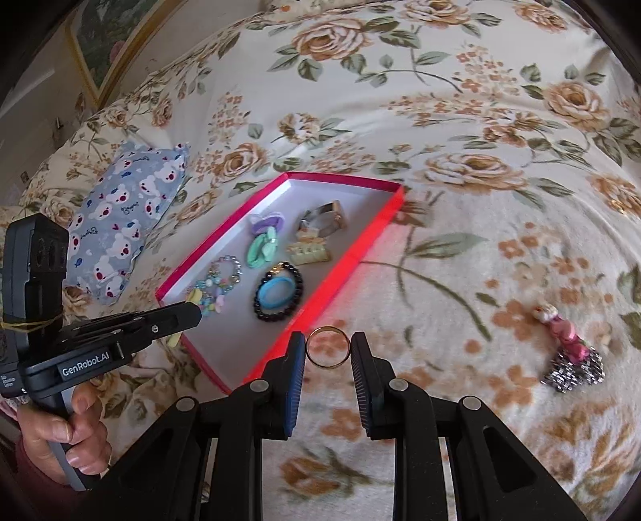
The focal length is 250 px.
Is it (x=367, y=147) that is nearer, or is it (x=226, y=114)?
(x=367, y=147)

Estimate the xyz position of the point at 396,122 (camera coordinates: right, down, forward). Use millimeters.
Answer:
(148, -317, 428)

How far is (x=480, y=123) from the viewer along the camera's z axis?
1.096 ft

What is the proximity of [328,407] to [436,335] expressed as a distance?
0.09 metres

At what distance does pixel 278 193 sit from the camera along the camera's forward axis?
39.3cm

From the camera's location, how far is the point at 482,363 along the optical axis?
134 millimetres

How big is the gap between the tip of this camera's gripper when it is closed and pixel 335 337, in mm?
68

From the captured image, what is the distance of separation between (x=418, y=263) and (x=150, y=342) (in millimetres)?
228

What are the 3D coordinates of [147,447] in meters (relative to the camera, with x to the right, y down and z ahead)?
(-0.050, 0.049, 0.042)

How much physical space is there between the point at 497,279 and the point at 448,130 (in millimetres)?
335

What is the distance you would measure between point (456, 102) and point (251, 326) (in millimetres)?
557

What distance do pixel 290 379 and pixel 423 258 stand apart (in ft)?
0.58

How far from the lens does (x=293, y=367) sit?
9.2 centimetres

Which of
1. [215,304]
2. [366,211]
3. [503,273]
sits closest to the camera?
[503,273]

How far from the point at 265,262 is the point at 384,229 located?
143 millimetres

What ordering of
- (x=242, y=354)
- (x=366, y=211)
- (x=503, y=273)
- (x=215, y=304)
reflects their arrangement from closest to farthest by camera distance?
(x=503, y=273) < (x=242, y=354) < (x=215, y=304) < (x=366, y=211)

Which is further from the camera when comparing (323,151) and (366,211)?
(323,151)

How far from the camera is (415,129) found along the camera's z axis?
15.49 inches

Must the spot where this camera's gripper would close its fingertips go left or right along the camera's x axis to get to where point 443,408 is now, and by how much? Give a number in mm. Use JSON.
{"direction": "right", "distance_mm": 39}

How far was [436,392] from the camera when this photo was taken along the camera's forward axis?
0.14 m

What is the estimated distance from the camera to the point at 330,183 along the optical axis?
1.138ft

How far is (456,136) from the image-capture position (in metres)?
0.34

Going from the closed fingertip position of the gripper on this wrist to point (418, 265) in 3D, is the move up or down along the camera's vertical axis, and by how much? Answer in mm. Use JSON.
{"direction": "up", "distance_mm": 45}

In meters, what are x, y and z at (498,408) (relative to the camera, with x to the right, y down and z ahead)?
(0.108, 0.083, 0.108)

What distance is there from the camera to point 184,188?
64.8 cm

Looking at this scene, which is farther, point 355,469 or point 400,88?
point 400,88

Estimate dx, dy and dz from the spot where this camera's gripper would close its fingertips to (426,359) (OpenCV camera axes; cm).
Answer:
(6.9, 2.2, 2.5)
